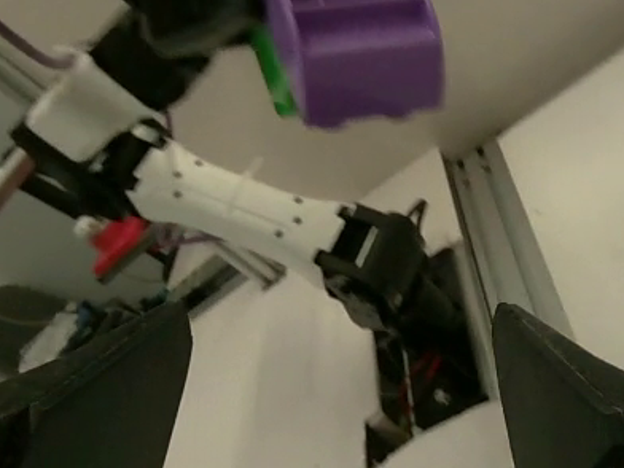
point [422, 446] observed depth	51.3 centimeters
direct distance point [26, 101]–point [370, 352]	51.4 centimeters
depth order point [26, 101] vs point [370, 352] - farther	point [26, 101]
